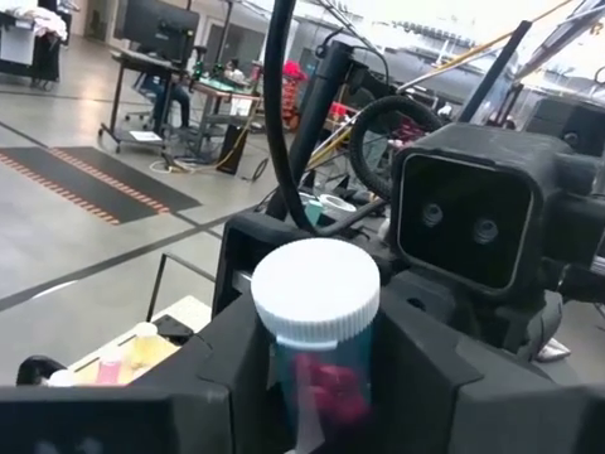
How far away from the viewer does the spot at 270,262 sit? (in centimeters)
Looks like 9 centimeters.

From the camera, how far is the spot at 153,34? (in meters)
It's about 3.78 meters away.

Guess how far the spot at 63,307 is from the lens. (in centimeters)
187 centimeters or so.

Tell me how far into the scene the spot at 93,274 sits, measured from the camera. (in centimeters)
217 centimeters.

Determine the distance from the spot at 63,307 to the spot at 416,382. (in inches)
Around 85 inches, point to point.

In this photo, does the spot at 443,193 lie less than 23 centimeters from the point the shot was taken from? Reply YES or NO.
YES.

